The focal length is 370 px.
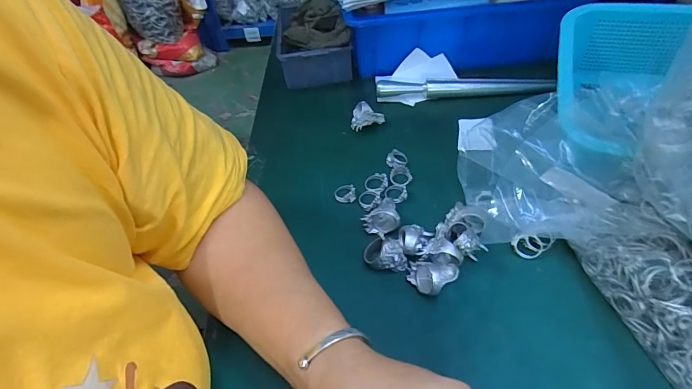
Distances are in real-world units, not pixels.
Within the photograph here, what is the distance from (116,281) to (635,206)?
1.112 ft

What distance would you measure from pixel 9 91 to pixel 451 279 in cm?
28.9

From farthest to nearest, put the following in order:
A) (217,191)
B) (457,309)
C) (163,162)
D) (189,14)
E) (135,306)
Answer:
(189,14) → (457,309) → (217,191) → (163,162) → (135,306)

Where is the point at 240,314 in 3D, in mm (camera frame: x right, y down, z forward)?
(-69, 79, 247)

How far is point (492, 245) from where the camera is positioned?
0.318 meters

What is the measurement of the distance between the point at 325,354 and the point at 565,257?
0.741 ft

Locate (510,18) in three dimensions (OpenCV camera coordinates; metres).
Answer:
(0.194, -0.207, 0.440)

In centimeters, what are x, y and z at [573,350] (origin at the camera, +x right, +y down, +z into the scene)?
(16.5, 11.3, 27.2)

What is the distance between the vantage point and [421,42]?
0.471 m

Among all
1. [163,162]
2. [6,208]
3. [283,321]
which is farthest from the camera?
[283,321]

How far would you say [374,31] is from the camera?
1.477 ft

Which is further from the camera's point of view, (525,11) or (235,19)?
(235,19)

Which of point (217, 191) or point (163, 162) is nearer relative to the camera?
point (163, 162)

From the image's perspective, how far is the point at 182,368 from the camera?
0.681 feet

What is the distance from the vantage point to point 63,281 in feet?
0.470

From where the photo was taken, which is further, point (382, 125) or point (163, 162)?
point (382, 125)

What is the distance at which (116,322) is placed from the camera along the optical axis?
6.51 inches

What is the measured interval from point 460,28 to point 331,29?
0.529 feet

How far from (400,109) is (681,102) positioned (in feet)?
0.914

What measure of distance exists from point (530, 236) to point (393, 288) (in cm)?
12.4

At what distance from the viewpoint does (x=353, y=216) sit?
1.189 ft

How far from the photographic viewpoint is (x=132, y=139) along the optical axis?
179 mm

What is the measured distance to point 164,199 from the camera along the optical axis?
203 mm
